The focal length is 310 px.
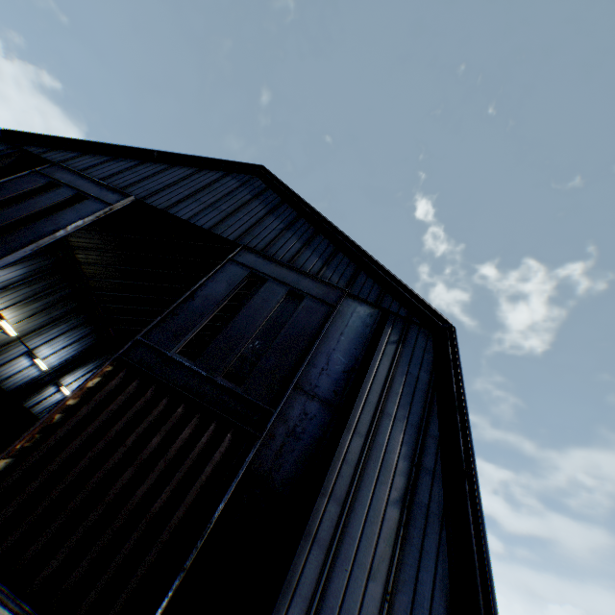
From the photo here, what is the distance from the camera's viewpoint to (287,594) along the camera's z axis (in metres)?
5.93

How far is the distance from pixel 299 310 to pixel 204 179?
9.93 metres

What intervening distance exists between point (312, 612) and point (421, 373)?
6498mm

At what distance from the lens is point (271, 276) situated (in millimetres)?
11453

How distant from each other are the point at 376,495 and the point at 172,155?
18.0 meters

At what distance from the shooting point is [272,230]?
543 inches

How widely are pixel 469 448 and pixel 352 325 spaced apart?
4.87 m

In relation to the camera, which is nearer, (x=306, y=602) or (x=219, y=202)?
(x=306, y=602)

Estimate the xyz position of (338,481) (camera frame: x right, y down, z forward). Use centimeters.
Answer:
(75, 418, 737)

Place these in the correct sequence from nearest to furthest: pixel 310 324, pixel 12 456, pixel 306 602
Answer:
pixel 306 602 < pixel 12 456 < pixel 310 324

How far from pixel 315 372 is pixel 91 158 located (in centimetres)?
1594

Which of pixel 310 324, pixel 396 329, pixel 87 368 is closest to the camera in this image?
pixel 310 324

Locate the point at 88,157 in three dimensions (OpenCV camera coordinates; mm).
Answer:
(-11058, -7607, 15555)

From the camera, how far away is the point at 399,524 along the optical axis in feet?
22.9

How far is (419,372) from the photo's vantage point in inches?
388

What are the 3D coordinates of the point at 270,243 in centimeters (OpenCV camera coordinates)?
(-158, -273, 1312)

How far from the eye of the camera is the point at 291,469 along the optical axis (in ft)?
24.2

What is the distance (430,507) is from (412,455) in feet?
3.81

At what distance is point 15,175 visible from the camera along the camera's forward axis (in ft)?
43.2

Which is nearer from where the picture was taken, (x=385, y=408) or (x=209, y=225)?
(x=385, y=408)

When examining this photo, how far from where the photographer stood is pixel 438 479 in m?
7.75

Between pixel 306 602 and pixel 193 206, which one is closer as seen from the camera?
pixel 306 602

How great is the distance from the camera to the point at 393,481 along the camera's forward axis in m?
7.56
